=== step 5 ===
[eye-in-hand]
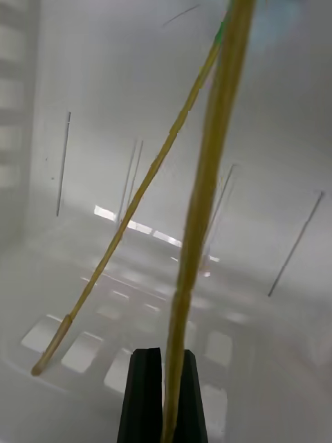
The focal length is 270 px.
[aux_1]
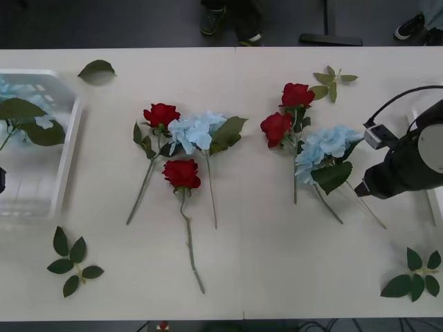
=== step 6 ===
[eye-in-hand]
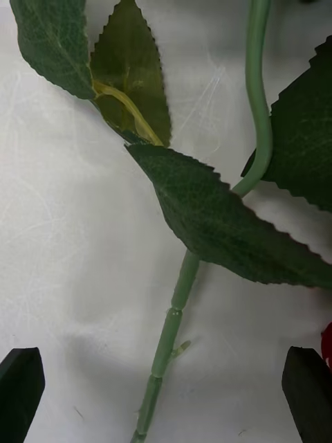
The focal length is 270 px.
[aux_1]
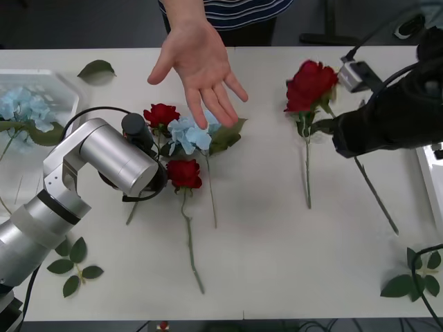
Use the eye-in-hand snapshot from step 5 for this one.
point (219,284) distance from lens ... 183 millimetres.
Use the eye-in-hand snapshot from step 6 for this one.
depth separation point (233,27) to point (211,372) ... 31 millimetres.
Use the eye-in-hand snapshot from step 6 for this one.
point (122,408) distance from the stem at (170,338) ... 54 millimetres.
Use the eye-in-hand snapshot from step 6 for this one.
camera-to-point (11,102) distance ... 104 millimetres.
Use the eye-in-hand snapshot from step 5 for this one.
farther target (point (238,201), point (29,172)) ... Point (29,172).
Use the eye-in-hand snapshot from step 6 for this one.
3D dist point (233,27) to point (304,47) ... 25 millimetres.
